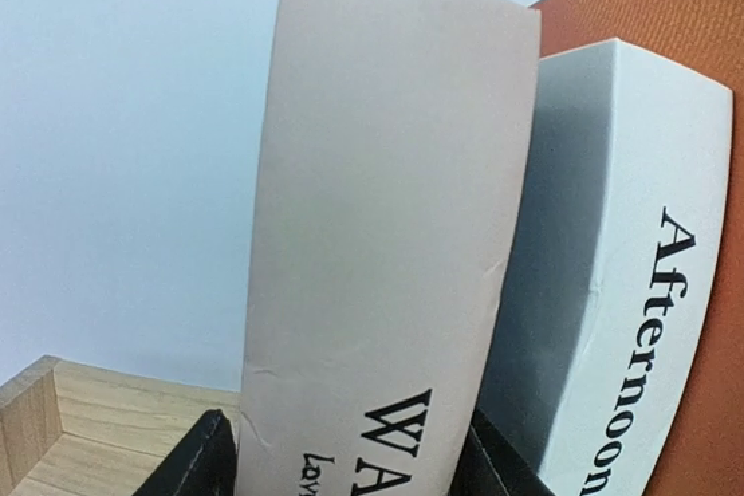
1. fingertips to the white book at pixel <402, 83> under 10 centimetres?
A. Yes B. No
A
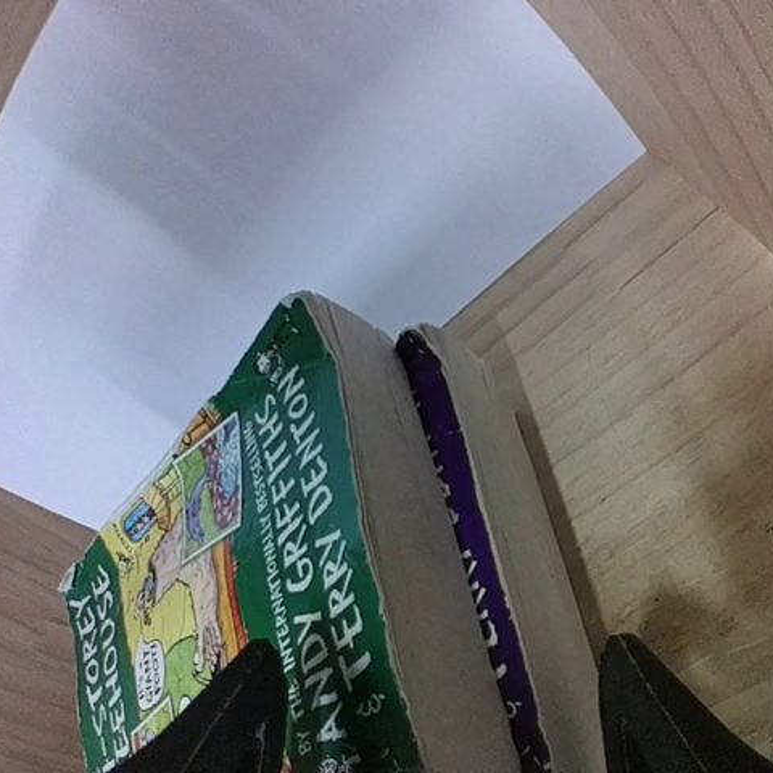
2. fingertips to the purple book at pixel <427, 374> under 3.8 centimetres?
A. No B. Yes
A
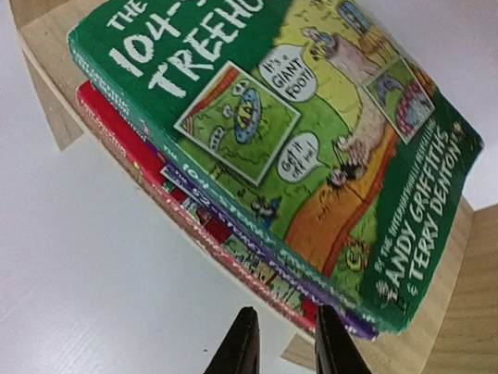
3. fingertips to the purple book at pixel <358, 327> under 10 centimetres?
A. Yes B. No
A
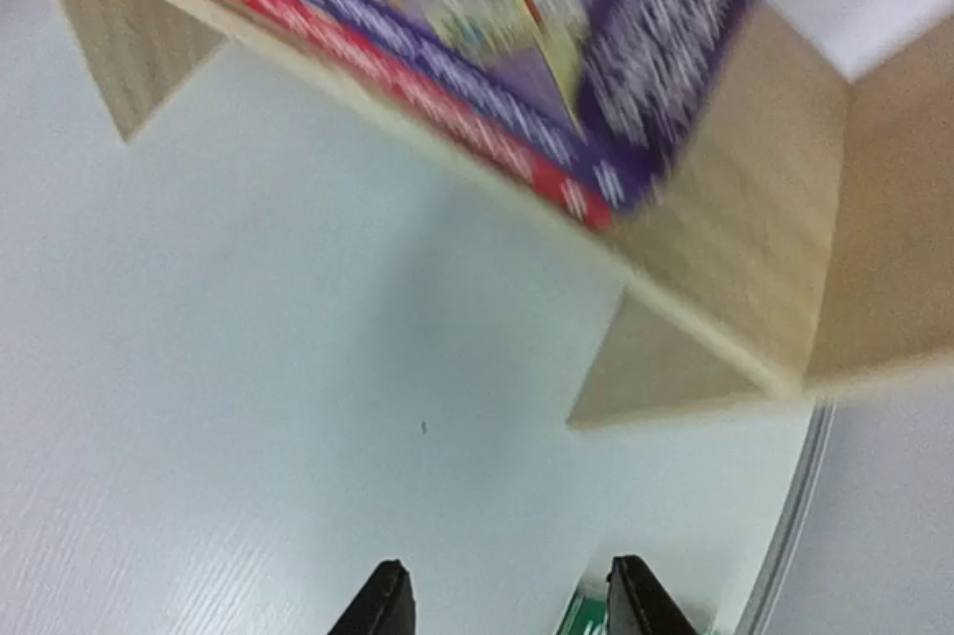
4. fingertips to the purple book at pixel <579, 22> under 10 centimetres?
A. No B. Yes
A
